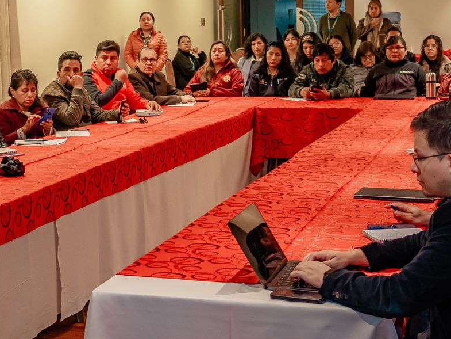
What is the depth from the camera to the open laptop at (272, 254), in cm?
221.7
